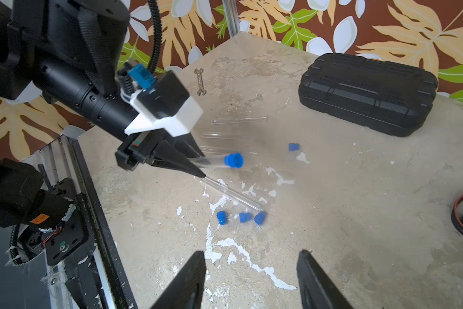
Pointing the fingers straight at the black case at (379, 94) calls for a shift of 24.8 cm to the right and 3.7 cm up.
The picture puts the black case at a depth of 34.5 cm.
The left/right displacement of the blue stopper at (234, 160) relative to the tool tip is 2.0 cm to the left.
With the gripper as reference, the tube at (228, 120) sits to the left.
